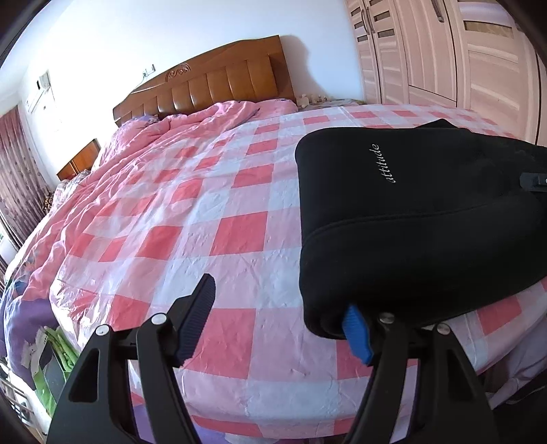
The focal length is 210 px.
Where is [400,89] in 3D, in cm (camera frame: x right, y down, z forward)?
(73.1, -77.5, 85.2)

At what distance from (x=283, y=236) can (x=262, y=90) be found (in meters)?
1.572

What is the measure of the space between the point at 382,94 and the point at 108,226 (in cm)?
160.5

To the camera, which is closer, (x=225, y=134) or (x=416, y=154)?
(x=416, y=154)

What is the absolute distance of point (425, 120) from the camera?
0.338 metres

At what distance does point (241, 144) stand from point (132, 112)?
6.393 ft

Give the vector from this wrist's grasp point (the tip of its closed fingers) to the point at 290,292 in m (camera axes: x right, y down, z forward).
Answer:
(0.014, 0.016, 0.023)

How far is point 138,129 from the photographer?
1246 mm

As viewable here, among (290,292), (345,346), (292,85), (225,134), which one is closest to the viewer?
(345,346)

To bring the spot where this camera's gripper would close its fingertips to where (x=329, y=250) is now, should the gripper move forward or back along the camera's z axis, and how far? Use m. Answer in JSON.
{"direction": "back", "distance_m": 0.027}

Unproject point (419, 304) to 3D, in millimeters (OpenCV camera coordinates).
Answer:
(77, 42, 85)

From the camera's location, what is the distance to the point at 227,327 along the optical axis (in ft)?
0.469

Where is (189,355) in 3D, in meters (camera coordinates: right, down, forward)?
(-0.033, 0.052, 0.068)

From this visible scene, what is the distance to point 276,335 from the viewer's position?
0.131m

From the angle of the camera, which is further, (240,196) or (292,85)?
(292,85)

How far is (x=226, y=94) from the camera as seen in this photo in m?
1.406

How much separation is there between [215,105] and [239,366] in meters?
1.552

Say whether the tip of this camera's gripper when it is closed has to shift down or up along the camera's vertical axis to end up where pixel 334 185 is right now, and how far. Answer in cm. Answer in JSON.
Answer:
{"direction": "up", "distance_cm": 6.4}

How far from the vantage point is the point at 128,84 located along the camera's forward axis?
4.602 ft

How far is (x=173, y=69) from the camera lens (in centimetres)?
131.3

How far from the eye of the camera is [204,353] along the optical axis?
130 mm

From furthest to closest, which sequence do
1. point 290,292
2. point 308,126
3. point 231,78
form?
point 231,78 → point 308,126 → point 290,292

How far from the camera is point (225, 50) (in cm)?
122.2

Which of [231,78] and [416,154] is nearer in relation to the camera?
[416,154]

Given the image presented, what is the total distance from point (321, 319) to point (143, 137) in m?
1.382

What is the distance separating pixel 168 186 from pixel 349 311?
383 millimetres

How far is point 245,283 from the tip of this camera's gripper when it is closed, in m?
0.047
